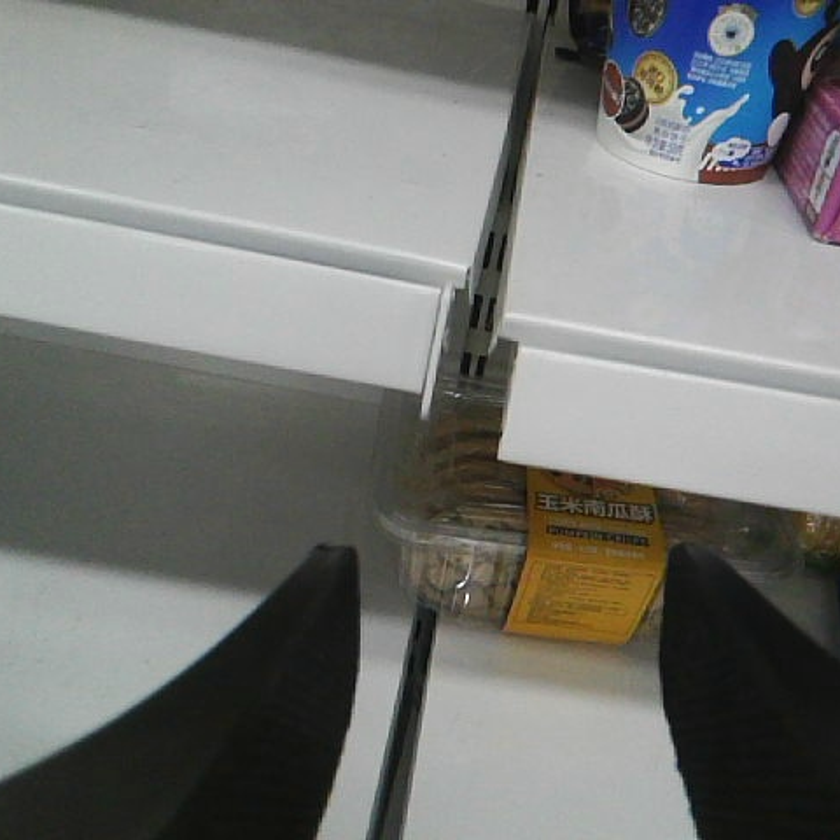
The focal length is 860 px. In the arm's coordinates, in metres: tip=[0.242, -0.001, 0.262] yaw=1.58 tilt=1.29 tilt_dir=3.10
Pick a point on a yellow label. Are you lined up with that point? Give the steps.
Yellow label: pixel (592, 573)
Going straight down, the gripper lands at: (506, 642)
Offset right in the image ≈ 0.087 m
Offset up in the image ≈ 0.221 m
Image right, in the arm's axes = (cos(yaw), sin(yaw)) = (cos(1.58), sin(1.58)) = (-0.009, 1.000)
Image up, in the arm's axes = (-sin(yaw), cos(yaw)) = (-1.000, -0.009)
Move = offset right × image right + offset up × image up = 0.087 × (-0.009, 1.000) + 0.221 × (-1.000, -0.009) = (-0.222, 0.085) m
New position = tip + move = (0.242, -0.001) + (-0.222, 0.085) = (0.020, 0.084) m
Length of the move = √((-0.222)² + 0.085²) = 0.238 m
Lined up (within 0.02 m)? 0.238 ≥ 0.02, so no
